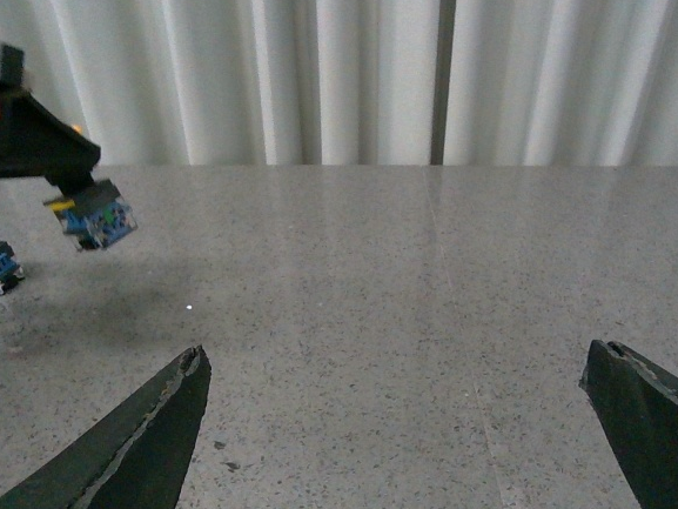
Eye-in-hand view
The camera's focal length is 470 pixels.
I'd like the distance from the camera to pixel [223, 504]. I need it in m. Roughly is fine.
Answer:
About 0.24m from the camera.
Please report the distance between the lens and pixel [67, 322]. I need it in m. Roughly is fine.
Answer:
Pixel [67, 322] sits about 0.37m away.
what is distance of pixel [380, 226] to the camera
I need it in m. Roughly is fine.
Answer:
Depth: 0.51m.
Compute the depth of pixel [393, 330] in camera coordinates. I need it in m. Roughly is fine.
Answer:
That's 0.36m.
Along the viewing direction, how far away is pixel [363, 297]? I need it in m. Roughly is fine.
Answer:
Somewhere near 0.39m.
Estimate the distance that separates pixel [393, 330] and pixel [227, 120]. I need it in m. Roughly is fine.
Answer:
About 0.47m apart.
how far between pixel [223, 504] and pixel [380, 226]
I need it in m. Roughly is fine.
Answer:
About 0.33m.
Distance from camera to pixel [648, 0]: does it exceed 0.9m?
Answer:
No
